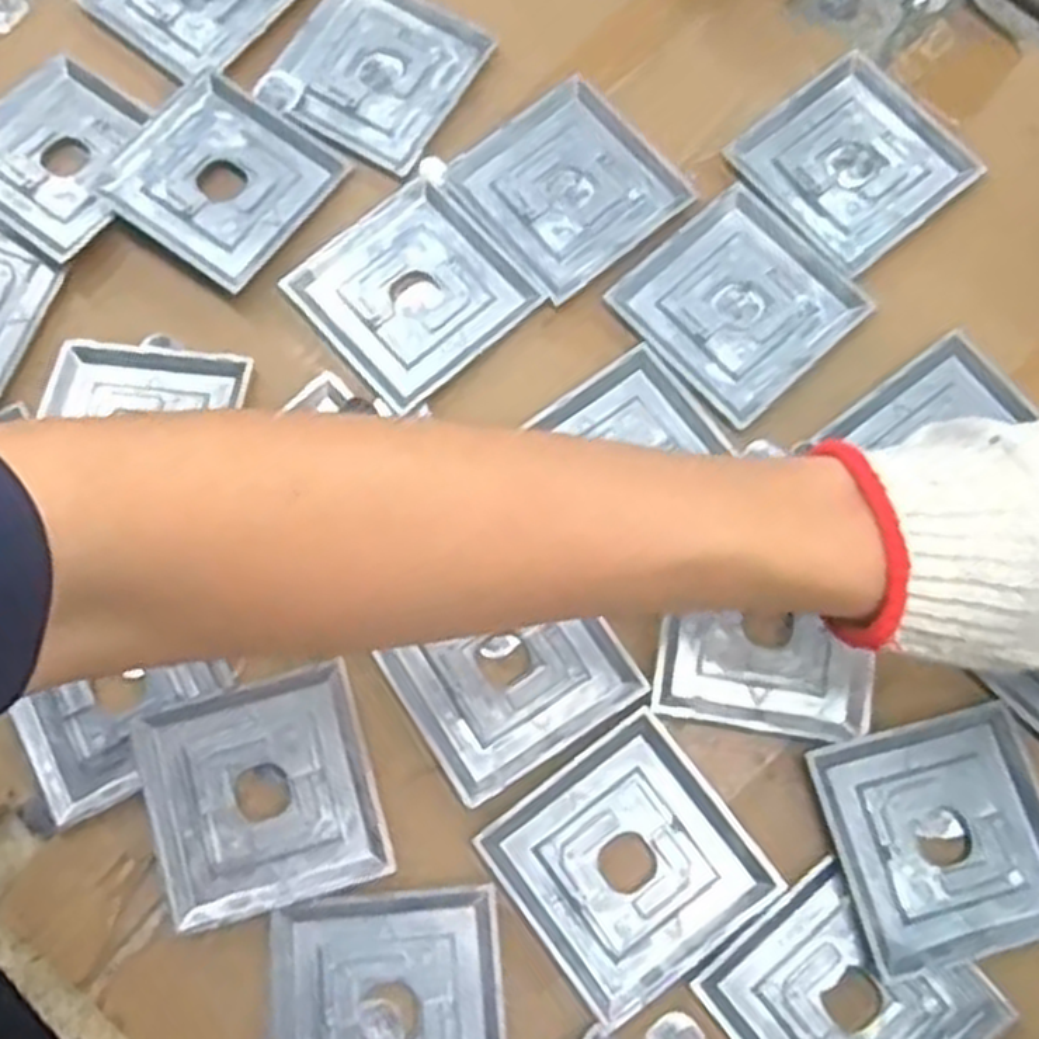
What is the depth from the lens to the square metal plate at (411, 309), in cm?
51.3
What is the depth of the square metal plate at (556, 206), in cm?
52.5
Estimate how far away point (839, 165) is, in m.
0.524
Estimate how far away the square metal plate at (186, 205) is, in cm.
52.2
